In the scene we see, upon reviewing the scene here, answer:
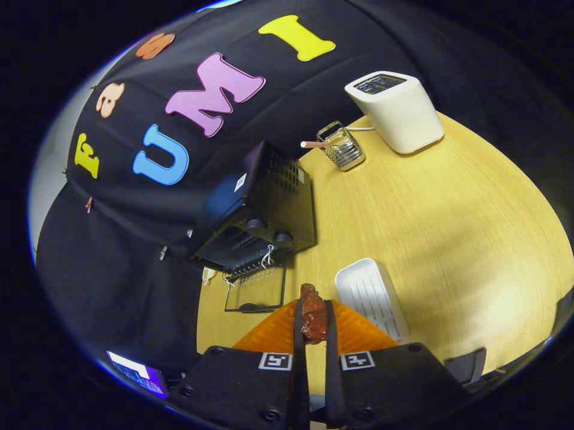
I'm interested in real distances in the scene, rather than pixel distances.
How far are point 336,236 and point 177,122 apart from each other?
32.71 inches

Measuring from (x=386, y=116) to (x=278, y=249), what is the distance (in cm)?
36.7

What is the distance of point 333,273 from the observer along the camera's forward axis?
13.46 inches

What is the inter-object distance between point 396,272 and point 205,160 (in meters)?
0.881

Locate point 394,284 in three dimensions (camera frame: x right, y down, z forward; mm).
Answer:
(157, 119, 241)

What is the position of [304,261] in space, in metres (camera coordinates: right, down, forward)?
(0.037, 0.118, 0.419)

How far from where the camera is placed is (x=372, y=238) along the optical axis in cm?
31.7

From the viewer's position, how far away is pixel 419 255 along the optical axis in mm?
234

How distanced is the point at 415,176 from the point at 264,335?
0.368 m

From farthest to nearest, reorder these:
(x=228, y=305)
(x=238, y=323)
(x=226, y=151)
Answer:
(x=226, y=151) → (x=228, y=305) → (x=238, y=323)

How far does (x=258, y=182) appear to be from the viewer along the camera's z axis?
356mm

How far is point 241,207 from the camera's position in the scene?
1.039ft

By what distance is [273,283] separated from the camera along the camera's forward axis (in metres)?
0.453

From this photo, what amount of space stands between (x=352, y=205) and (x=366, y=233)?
0.292ft

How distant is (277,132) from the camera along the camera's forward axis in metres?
0.731

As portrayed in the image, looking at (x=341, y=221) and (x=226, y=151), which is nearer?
(x=341, y=221)

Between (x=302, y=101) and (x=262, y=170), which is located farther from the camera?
(x=302, y=101)

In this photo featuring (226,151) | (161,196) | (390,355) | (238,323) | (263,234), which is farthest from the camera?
(161,196)

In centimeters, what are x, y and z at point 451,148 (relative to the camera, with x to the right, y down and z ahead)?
(30.9, -15.6, 25.7)

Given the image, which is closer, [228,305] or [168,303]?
[228,305]

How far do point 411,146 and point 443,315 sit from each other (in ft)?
1.105

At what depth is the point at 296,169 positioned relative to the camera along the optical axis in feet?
1.636

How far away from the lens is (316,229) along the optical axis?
445mm
